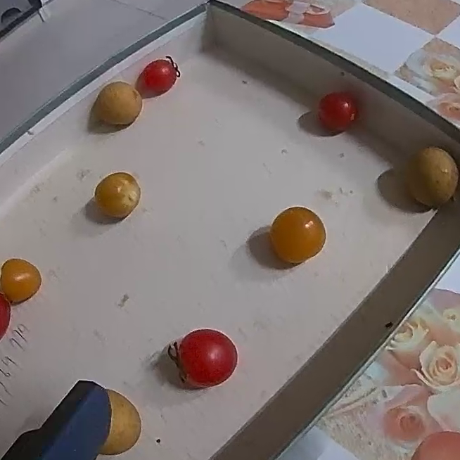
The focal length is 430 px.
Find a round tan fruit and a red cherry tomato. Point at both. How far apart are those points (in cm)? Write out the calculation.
Round tan fruit: pixel (123, 434), depth ~ 14.2 cm
Red cherry tomato: pixel (205, 354), depth ~ 15.3 cm
Difference across the image ~ 4.2 cm
Depth difference = 15.3 - 14.2 = 1.1 cm
Straight-line distance = sqrt(difference across the image**2 + depth difference**2) = sqrt(4.2**2 + 1.1**2) = 4.3 cm
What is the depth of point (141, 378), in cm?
16.8
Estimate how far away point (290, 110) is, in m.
0.230
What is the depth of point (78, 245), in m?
0.197
